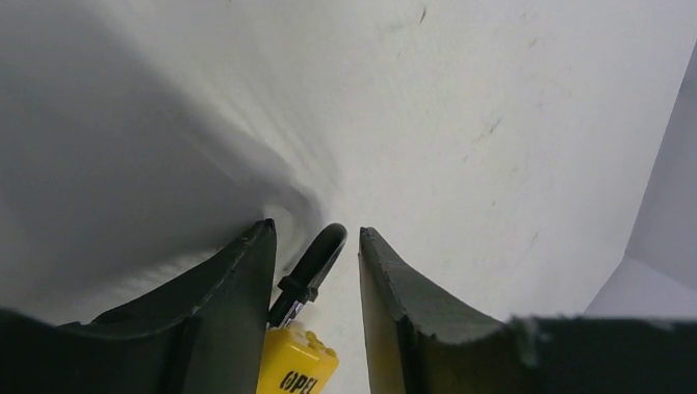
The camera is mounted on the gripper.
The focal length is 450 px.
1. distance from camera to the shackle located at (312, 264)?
15.0 cm from the camera.
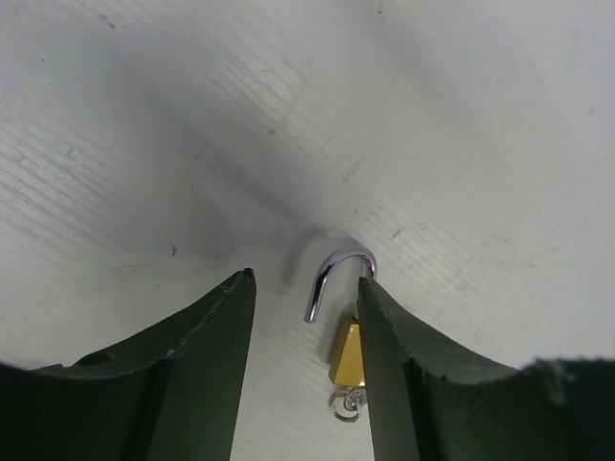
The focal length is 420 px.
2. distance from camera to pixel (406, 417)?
6.1 cm from the camera.
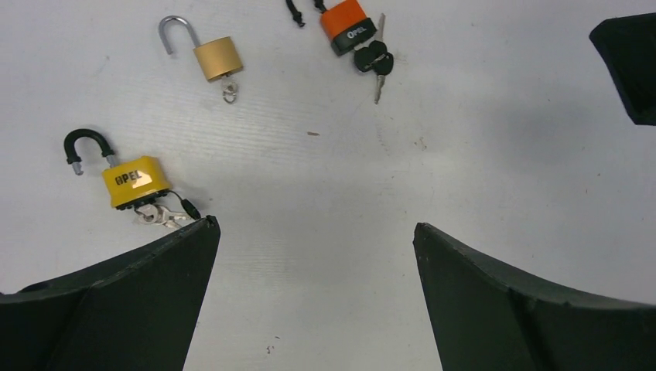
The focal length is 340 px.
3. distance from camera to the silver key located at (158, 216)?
31.9 cm from the camera.
